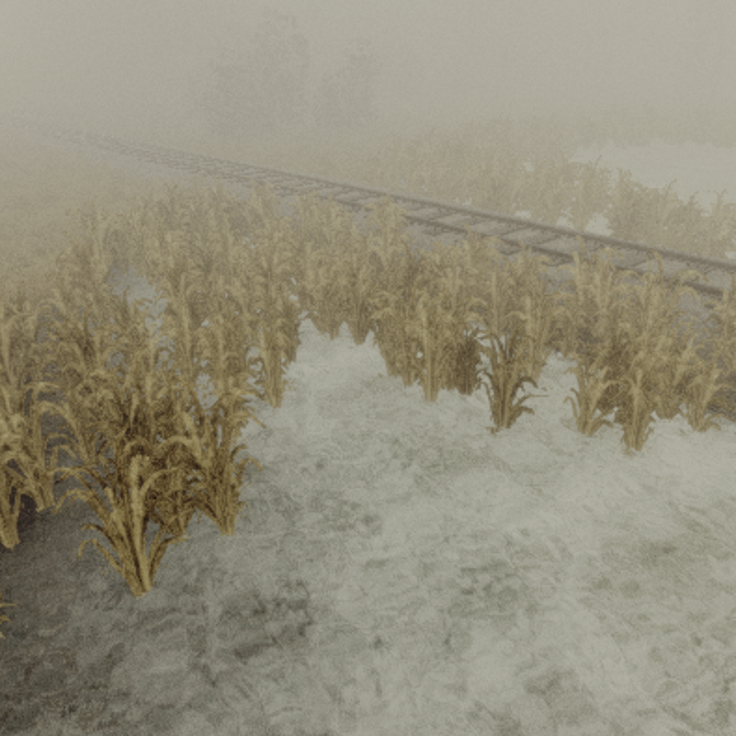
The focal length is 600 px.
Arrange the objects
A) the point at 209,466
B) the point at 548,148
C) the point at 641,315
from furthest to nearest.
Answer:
the point at 548,148
the point at 641,315
the point at 209,466

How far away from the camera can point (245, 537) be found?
710 centimetres

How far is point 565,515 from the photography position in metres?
7.17

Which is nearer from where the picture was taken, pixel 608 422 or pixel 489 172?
pixel 608 422

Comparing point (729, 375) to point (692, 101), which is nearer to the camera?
point (729, 375)

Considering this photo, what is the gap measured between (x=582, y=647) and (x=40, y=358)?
9.51 metres

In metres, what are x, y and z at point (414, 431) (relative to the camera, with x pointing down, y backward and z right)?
(0.92, -8.86, 0.72)

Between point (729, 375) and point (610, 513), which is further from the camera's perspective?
point (729, 375)

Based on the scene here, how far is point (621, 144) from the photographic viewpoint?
30.9 metres

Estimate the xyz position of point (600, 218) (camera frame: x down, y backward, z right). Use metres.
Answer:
(-5.03, -19.38, 7.86)

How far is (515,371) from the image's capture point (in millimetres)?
8048

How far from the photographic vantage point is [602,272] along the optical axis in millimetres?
9777

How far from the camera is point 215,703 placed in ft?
17.6

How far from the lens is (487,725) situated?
5.04m

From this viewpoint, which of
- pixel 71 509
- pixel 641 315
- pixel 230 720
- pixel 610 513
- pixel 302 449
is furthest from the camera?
pixel 641 315

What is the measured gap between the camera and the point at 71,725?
528 centimetres

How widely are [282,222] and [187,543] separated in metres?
8.83

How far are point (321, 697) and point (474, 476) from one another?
3.44 meters
